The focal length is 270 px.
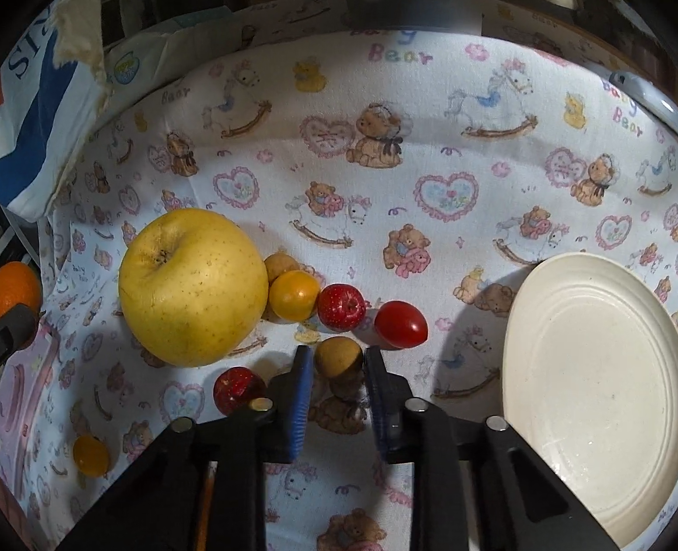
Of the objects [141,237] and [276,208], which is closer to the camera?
[141,237]

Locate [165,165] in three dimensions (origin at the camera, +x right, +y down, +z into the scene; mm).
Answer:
(-129, -83, 158)

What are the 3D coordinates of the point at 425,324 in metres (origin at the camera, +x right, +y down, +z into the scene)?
(0.043, 0.024, 0.129)

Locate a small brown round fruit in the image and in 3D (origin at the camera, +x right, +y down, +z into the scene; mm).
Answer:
[338,361], at (0, 38, 116)

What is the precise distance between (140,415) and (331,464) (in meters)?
0.124

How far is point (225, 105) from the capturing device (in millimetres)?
117

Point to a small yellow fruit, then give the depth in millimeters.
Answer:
[293, 295], 143 millimeters

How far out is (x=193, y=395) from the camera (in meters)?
0.128

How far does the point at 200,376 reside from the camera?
136mm

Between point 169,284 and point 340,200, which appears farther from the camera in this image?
point 340,200

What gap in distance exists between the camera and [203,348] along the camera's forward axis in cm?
10.9

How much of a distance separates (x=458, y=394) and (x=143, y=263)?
0.550ft

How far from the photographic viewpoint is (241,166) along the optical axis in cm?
15.0

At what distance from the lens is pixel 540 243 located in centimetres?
13.7

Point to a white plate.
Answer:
(591, 382)

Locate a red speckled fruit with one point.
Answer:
[341, 307]

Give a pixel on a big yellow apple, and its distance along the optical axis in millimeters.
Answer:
(191, 287), 98 millimeters

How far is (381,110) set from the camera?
4.25 inches

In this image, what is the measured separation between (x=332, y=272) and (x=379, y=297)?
0.036 m

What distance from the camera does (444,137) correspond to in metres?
0.111

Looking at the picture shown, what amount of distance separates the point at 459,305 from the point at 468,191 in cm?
6.7

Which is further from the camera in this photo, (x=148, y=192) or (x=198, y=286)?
(x=148, y=192)

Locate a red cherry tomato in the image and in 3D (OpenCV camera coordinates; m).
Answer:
(401, 324), at (0.031, 0.024, 0.128)
